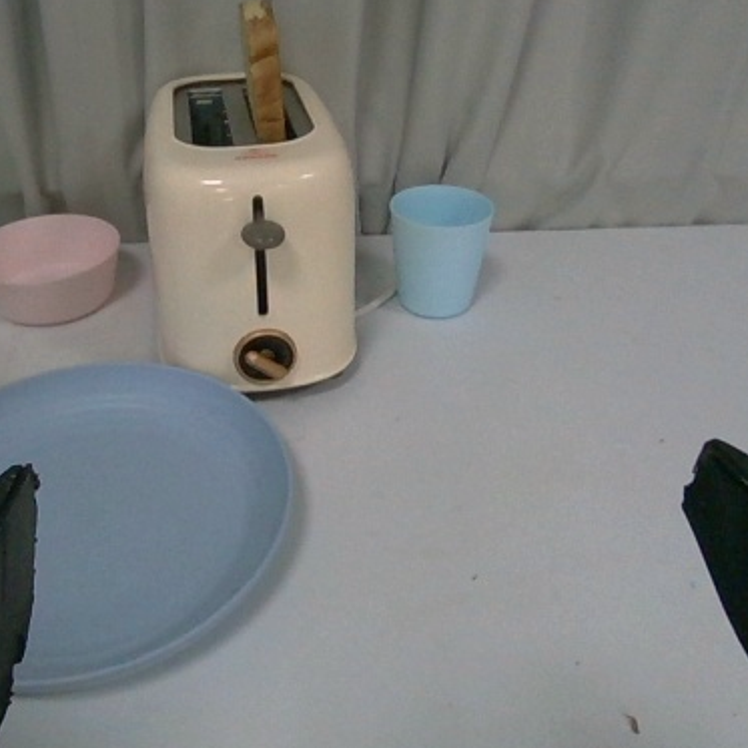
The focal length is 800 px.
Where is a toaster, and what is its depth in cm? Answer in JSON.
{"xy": [249, 215], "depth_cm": 46.1}
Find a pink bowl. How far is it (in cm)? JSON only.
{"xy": [45, 261], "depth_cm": 67.8}
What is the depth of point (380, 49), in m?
0.627
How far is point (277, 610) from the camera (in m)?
0.391
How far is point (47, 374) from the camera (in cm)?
51.8
